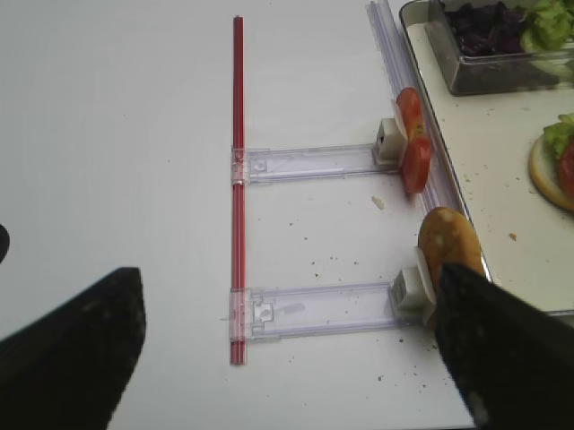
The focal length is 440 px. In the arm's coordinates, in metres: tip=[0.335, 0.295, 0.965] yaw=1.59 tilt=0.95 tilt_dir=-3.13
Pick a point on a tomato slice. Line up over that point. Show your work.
Tomato slice: pixel (415, 166)
Where the gripper would land: (286, 406)
Offset right in the image: about 0.104 m
Offset up in the image: about 0.167 m
Image right, in the arm's axes = (cos(yaw), sin(yaw)) = (cos(1.59), sin(1.59)) = (-0.019, 1.000)
Image up, in the arm's axes = (-sin(yaw), cos(yaw)) = (-1.000, -0.019)
Move = offset right * image right + offset up * image up = 0.104 * (-0.019, 1.000) + 0.167 * (-1.000, -0.019) = (-0.169, 0.101) m
Goal = tip + move = (0.335, 0.295) + (-0.169, 0.101) = (0.166, 0.396) m
Distance to move = sqrt((-0.169)^2 + 0.101^2) = 0.197 m
Lined up to begin with (within 0.02 m)? 0.197 >= 0.02, so no
